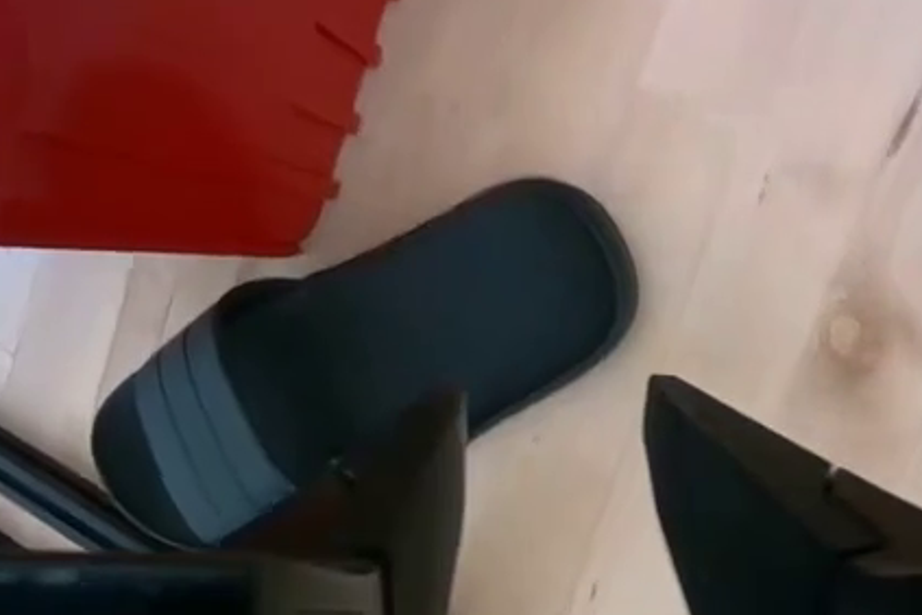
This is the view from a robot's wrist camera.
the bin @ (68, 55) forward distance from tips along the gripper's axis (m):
0.076
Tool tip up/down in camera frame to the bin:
up
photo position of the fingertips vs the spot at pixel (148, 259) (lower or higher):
lower
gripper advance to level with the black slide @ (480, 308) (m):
0.162
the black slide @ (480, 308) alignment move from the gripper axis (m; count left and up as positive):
(+0.007, -0.049)
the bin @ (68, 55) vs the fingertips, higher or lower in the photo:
higher
